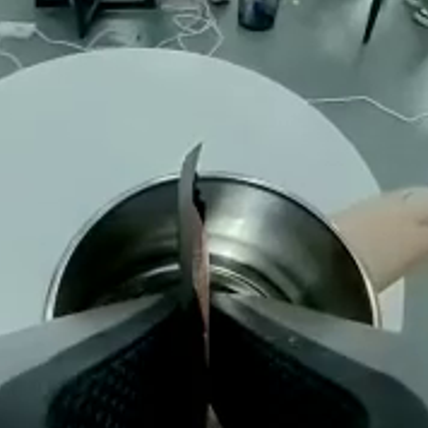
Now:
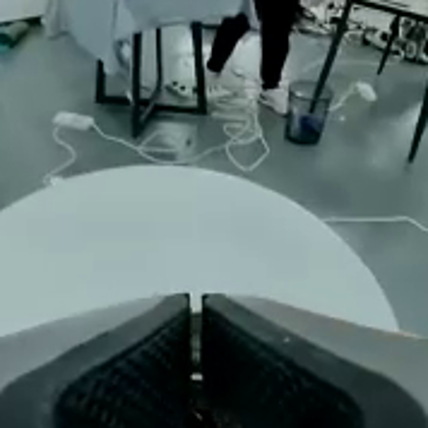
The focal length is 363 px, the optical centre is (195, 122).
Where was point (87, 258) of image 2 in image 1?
[41, 157]
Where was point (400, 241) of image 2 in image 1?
[358, 119]
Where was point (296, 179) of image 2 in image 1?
[253, 65]
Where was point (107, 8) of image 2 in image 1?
out of view
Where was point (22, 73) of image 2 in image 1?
out of view
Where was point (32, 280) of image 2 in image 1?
out of view
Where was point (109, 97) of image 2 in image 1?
out of view
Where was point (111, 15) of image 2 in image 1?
out of view
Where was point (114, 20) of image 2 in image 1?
out of view
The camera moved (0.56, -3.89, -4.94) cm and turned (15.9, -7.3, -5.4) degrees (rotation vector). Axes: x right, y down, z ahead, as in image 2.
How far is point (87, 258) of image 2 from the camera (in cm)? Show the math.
In image 1: (41, 157)
Lens distortion: too large to triangulate
Depth by eye ≈ 44.3 cm
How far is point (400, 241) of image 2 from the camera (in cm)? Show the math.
In image 1: (358, 119)
Lens distortion: too large to triangulate
Depth by eye ≈ 140.6 cm
